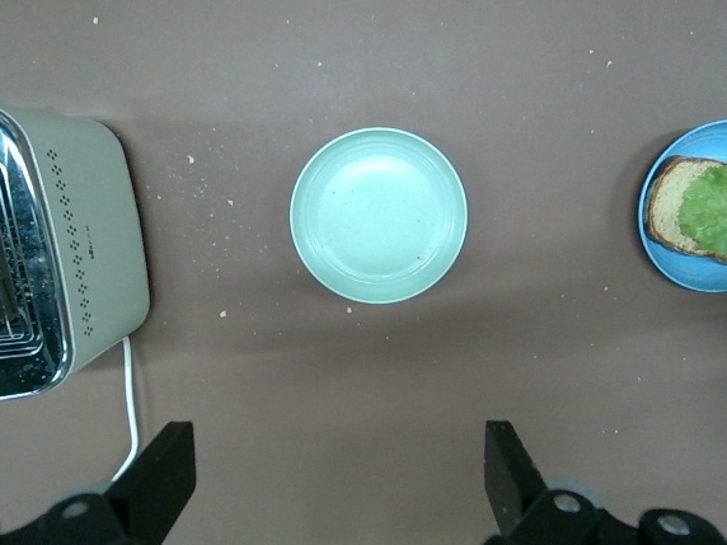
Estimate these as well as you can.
<question>To set a cup down right next to the toaster, which side of the image should it go on, right or left?</question>
<answer>left</answer>
<question>To extend this photo's scene beyond the toaster, continuing away from the gripper, should I add canvas on the left or right edge?</question>
<answer>left</answer>
